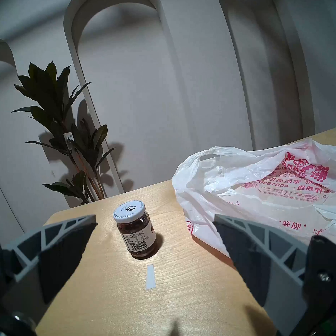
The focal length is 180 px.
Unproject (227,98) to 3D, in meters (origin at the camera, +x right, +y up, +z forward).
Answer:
(0.517, 0.598, 1.465)

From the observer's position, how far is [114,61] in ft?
4.70

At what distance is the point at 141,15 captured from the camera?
1.35m

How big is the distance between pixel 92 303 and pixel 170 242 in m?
0.16

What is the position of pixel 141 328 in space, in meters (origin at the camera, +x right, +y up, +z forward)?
(-0.030, -0.195, 0.180)

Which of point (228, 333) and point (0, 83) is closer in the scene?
point (228, 333)

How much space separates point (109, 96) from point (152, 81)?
1.368ft

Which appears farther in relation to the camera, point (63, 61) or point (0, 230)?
point (0, 230)

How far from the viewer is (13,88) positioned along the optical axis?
1331mm

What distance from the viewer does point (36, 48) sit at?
3.700ft

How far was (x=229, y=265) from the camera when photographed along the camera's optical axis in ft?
0.78

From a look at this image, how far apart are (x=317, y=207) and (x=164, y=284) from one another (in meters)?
0.29

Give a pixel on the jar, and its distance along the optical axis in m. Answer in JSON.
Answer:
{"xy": [136, 233], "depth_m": 0.274}

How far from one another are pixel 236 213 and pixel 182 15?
5.369ft

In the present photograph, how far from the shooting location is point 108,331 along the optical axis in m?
0.18

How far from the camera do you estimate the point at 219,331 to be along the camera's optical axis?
15.8cm

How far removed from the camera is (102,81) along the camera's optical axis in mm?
1465

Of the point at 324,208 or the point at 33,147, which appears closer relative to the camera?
the point at 324,208
